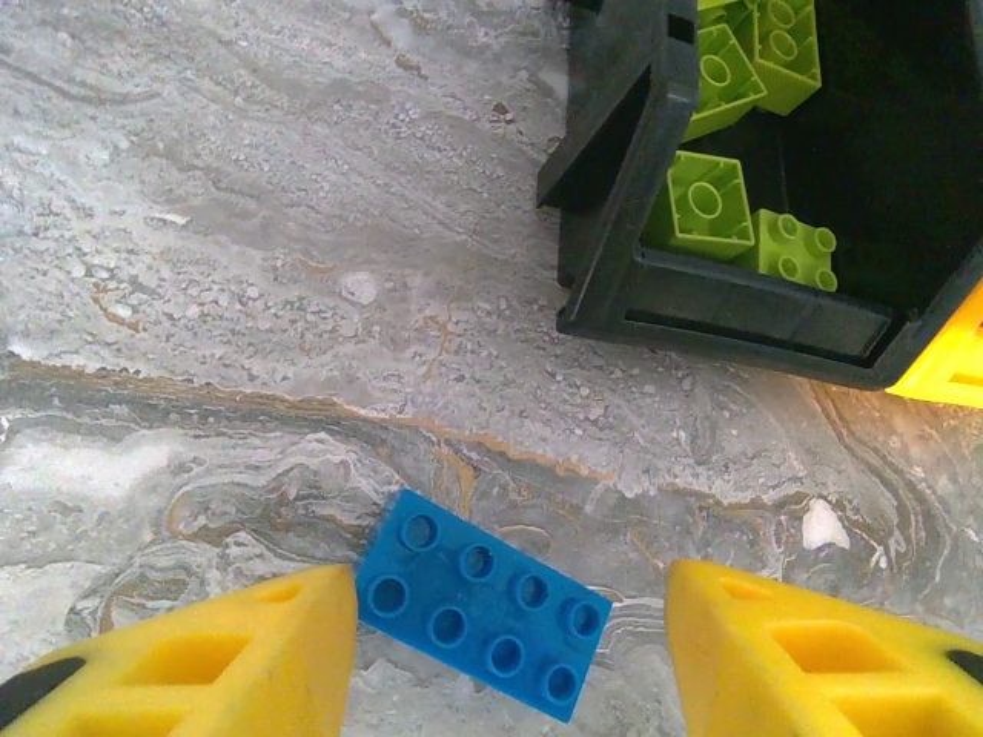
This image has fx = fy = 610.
Robot, how far forward along the tool axis is the lime green brick at (701, 215) from your fingertips (cm)? Return JSON. -> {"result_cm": 13.2}
Measured only along the gripper's pointing direction, how far away from the fingertips is the blue lego at (441, 584) (cm)? Return JSON. -> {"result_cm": 3.9}
In the image seen by the wrist camera, must the arm shift upward or downward to aim at the lime green brick at (701, 215)? Return JSON. -> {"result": "up"}
In the photo, does the blue lego at (441, 584) appear to the left of the hand? Return JSON. -> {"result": true}
Should the jaws be shifted right to match up with the lime green brick at (701, 215)? Return JSON. -> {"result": true}
